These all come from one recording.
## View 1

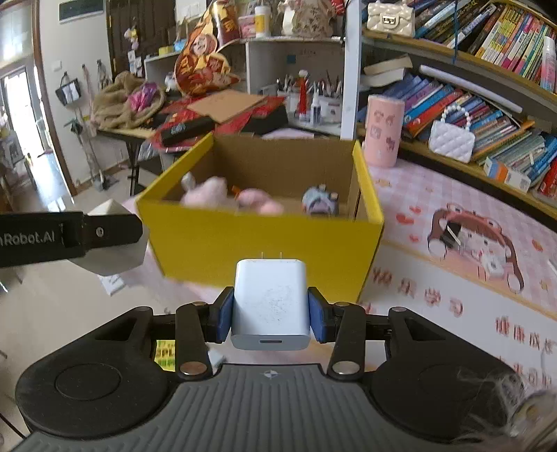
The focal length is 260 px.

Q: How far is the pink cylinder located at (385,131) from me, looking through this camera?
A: 51.1 cm
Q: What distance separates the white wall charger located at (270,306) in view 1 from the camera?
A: 12.0 cm
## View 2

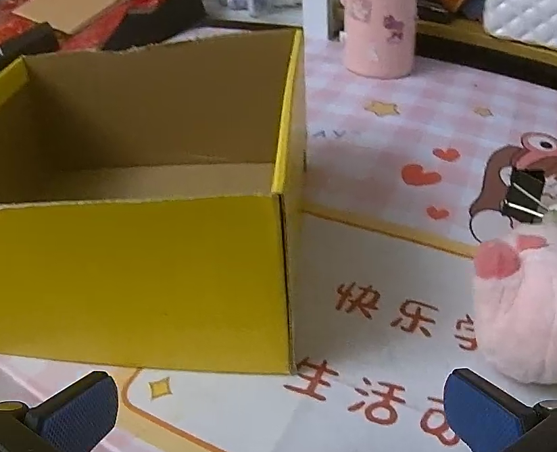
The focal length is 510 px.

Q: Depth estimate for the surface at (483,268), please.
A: 23.3 cm
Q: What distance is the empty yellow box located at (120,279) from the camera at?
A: 22.9 cm
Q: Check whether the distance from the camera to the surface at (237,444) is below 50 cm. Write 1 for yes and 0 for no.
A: 1
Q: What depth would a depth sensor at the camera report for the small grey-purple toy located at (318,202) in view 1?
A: 38.0 cm
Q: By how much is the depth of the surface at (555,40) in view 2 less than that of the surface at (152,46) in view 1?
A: 81.4 cm
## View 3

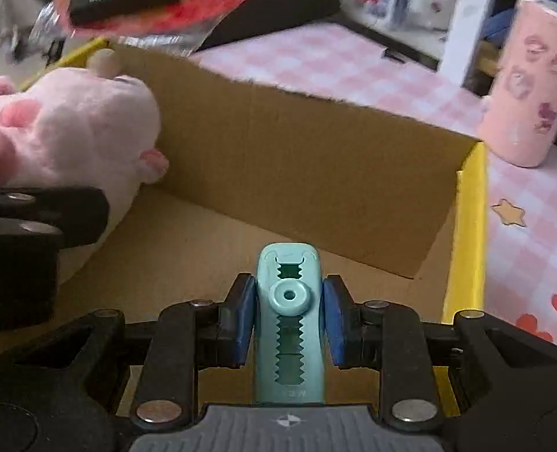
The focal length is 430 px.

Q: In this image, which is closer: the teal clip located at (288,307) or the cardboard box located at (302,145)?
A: the teal clip
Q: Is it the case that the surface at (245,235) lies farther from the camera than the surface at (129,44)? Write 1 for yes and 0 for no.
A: 1
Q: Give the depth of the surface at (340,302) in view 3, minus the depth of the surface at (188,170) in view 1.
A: -22.8 cm
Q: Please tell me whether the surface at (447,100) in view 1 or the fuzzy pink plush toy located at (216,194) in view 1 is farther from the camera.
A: the surface at (447,100) in view 1
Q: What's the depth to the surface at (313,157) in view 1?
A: 39.5 cm
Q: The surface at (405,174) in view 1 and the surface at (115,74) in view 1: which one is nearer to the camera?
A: the surface at (405,174) in view 1
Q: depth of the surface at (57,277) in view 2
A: 23.0 cm
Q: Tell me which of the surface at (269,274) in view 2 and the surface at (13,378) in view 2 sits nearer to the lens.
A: the surface at (269,274) in view 2
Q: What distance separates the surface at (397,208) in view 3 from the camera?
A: 25.5 cm
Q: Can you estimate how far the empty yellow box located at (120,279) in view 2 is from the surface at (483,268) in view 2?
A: 17.6 cm
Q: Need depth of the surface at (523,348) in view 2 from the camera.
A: 21.8 cm
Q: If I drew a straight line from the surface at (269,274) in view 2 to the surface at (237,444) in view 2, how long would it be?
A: 9.0 cm
